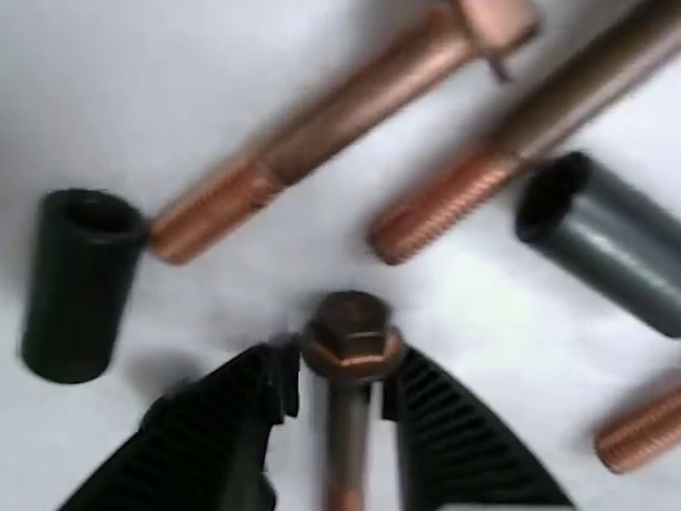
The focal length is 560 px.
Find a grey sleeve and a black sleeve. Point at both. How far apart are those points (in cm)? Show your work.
Grey sleeve: pixel (631, 259), depth ≈ 8.0 cm
Black sleeve: pixel (78, 285), depth ≈ 9.3 cm
Offset across the image ≈ 8.3 cm
Depth offset = 9.3 − 8.0 = 1.3 cm
Distance = √(offset across the image² + depth offset²) = √(8.3² + 1.3²) = 8.4 cm
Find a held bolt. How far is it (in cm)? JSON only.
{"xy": [348, 458], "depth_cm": 11.7}
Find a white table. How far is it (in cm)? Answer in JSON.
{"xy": [178, 70], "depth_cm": 8.9}
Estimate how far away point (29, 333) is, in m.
0.099
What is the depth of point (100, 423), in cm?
12.6
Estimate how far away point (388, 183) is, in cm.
9.4
